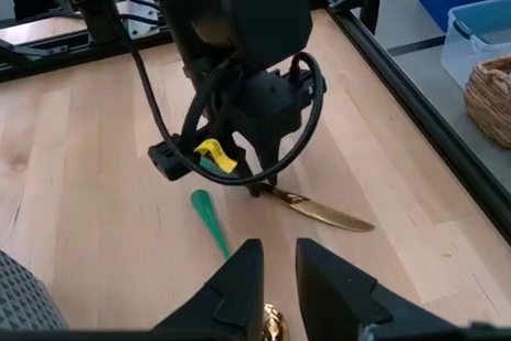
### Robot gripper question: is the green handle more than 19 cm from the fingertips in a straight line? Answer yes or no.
Yes

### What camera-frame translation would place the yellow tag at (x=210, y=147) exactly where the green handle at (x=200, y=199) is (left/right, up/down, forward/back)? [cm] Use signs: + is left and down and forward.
1.8, 4.5, 8.1

